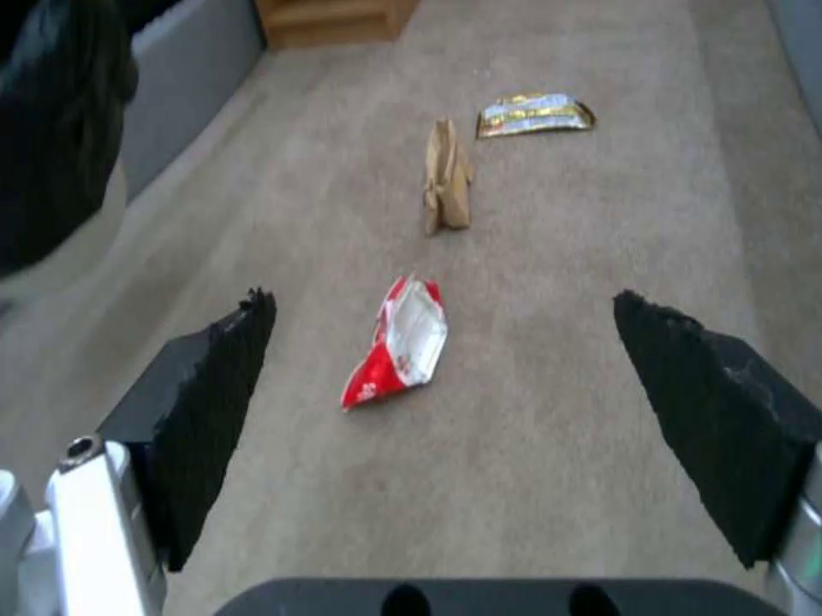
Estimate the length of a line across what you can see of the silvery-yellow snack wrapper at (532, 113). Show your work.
Real size ≈ 19.1 cm
Edge pixels: (478, 118), (589, 109)
Size in the image = √((589 - 478)² + (118 - 109)²) = 111 px
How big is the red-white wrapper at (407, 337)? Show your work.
Real size ≈ 14.2 cm
Edge pixels: (382, 395), (433, 282)
Size in the image = √((433 - 382)² + (395 - 282)²) = 124 px
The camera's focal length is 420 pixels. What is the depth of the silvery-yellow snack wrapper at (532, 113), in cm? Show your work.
Distance = focal length · real size / size in the image = 420 · 19.1 / 111 = 72.3 cm
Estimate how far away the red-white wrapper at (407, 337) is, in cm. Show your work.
Distance = focal length · real size / size in the image = 420 · 14.2 / 124 = 48.1 cm
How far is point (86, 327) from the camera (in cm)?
68.2
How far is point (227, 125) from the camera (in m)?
1.010
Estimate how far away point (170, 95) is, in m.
0.942
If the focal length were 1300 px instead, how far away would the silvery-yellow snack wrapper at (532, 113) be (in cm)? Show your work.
Distance = focal length · real size / size in the image = 1300 · 19.1 / 111 = 223.7 cm
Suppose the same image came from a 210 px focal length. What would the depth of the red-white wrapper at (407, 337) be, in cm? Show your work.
Distance = focal length · real size / size in the image = 210 · 14.2 / 124 = 24.0 cm
